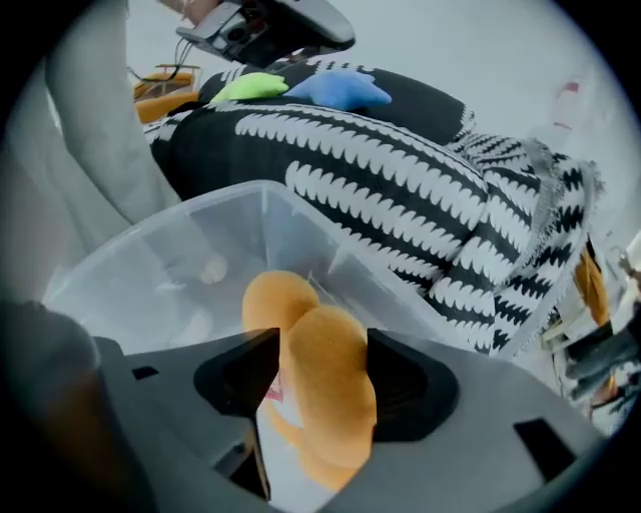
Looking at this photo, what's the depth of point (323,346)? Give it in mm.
82
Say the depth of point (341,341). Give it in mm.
84
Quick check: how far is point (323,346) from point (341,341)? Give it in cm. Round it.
1
